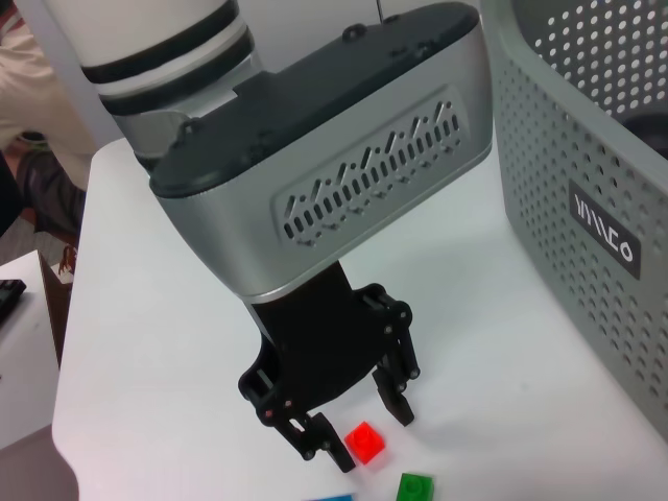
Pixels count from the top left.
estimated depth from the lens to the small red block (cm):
34.1
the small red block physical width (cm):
1.6
